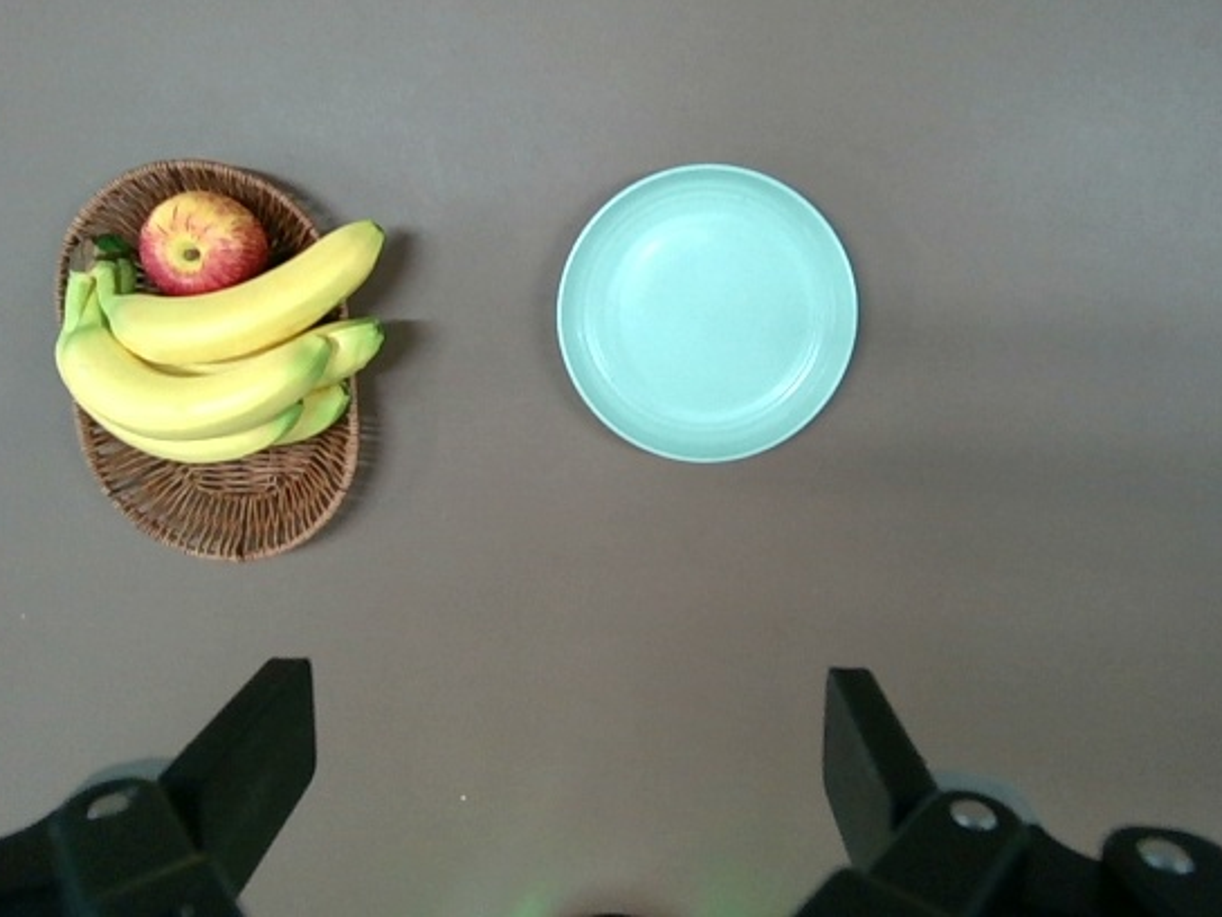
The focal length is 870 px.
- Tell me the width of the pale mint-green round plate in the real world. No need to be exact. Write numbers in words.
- Twenty centimetres.
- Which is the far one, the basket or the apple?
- The basket.
